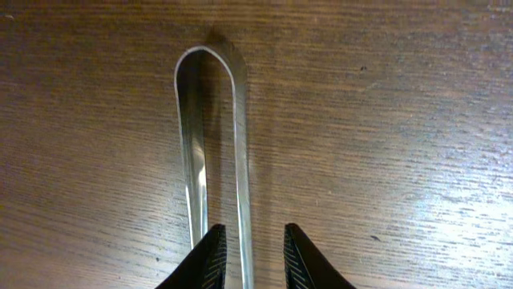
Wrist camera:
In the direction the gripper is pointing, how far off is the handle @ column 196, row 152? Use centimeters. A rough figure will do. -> 3 centimeters.
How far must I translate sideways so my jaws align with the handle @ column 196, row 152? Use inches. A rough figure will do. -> Left: 1 inch.
